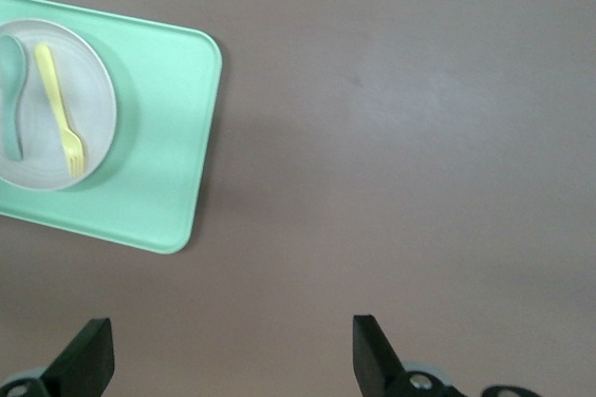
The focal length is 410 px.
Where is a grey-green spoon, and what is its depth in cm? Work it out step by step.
Position in the image: (12, 61)
Endpoints: (9, 35), (20, 159)
Span in pixels = √((20 - 9)² + (159 - 35)²) = 124 px
Actual span ≈ 14.5 cm
Distance from the camera = focal length × actual span / span in pixels = 410 × 14.5 / 124 = 47.9 cm
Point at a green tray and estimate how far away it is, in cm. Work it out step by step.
Position in the image: (136, 202)
Endpoints: (33, 220), (75, 7)
Span in pixels = √((75 - 33)² + (220 - 7)²) = 217 px
Actual span ≈ 26.7 cm
Distance from the camera = focal length × actual span / span in pixels = 410 × 26.7 / 217 = 50.4 cm
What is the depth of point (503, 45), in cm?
42.2
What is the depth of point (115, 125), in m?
0.48
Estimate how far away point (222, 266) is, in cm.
49.8
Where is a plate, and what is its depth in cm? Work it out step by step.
Position in the image: (87, 91)
Endpoints: (35, 20), (35, 189)
Span in pixels = 189 - 20 = 169 px
Actual span ≈ 19.9 cm
Distance from the camera = focal length × actual span / span in pixels = 410 × 19.9 / 169 = 48.3 cm
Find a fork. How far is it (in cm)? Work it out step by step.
Position in the image: (73, 149)
Endpoints: (41, 44), (80, 174)
Span in pixels = √((80 - 41)² + (174 - 44)²) = 136 px
Actual span ≈ 15.7 cm
Distance from the camera = focal length × actual span / span in pixels = 410 × 15.7 / 136 = 47.3 cm
